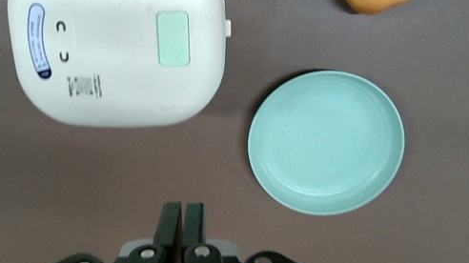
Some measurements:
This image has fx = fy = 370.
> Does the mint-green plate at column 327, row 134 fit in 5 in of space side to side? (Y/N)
N.
